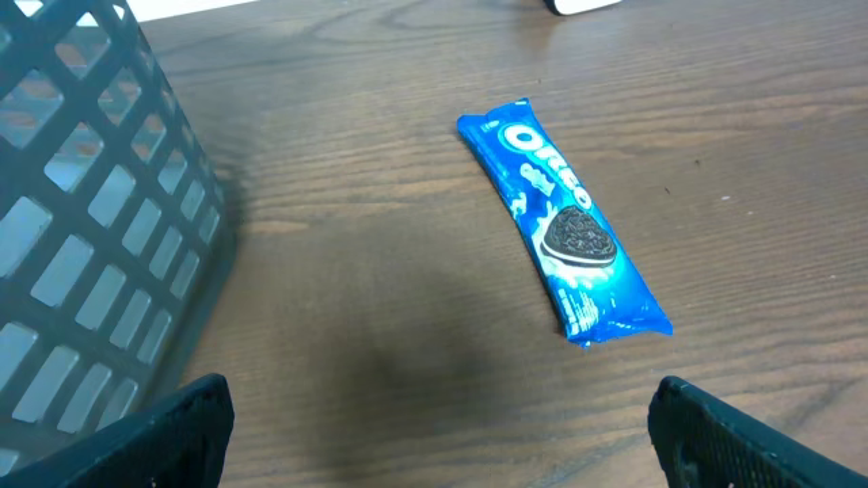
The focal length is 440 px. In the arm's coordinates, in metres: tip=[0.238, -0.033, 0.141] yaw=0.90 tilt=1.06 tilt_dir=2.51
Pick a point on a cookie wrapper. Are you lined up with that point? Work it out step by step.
Cookie wrapper: at (606, 307)
Where the gripper would land if lowered straight down: (455, 484)
Error right in the image: about 0.084 m
Error up in the image: about 0.084 m
Image right, in the arm's axes = (cos(yaw), sin(yaw)) = (cos(0.90), sin(0.90)) = (0.622, 0.783)
Image up, in the arm's axes = (-sin(yaw), cos(yaw)) = (-0.783, 0.622)
Move = error right * image right + error up * image up = 0.084 * (0.622, 0.783) + 0.084 * (-0.783, 0.622) = (-0.014, 0.118) m
New position = tip + move = (0.238, -0.033) + (-0.014, 0.118) = (0.224, 0.085) m
Distance to move = sqrt((-0.014)^2 + 0.118^2) = 0.119 m
Lined up (within 0.02 m)? 0.119 >= 0.02, so no
